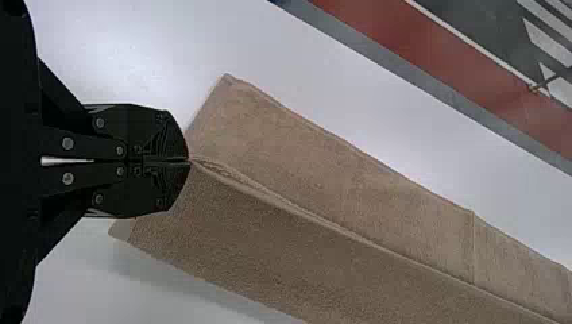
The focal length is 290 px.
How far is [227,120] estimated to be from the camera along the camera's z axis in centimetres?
32.6

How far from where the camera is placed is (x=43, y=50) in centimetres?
28.1

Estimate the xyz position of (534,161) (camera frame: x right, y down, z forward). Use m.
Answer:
(0.481, 0.001, 0.559)

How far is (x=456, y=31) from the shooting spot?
2.736 metres

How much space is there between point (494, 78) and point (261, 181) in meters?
3.086

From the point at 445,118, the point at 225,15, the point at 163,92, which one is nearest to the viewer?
the point at 163,92

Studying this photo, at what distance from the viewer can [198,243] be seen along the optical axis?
24.1cm

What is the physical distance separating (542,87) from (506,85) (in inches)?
28.25

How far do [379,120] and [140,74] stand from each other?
0.318m

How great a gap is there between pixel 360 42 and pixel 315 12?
0.368 metres

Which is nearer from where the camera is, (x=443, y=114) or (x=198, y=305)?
(x=198, y=305)

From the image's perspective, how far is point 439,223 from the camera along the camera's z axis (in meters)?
0.383

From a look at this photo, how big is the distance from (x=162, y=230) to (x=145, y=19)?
0.841ft

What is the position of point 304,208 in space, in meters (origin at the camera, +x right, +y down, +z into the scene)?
(0.019, 0.051, 0.315)

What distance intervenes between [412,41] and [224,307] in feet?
8.367

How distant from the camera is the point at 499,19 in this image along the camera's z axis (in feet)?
11.087

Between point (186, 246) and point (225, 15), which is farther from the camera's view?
point (225, 15)

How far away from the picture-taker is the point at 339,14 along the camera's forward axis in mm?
2044

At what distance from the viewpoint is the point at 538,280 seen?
41.1 cm

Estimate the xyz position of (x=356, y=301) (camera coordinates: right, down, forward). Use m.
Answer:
(0.067, 0.134, 0.276)

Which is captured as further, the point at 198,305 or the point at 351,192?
the point at 351,192

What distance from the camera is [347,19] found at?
80.98 inches

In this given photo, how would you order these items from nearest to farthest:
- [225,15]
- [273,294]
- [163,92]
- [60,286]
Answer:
[60,286]
[273,294]
[163,92]
[225,15]
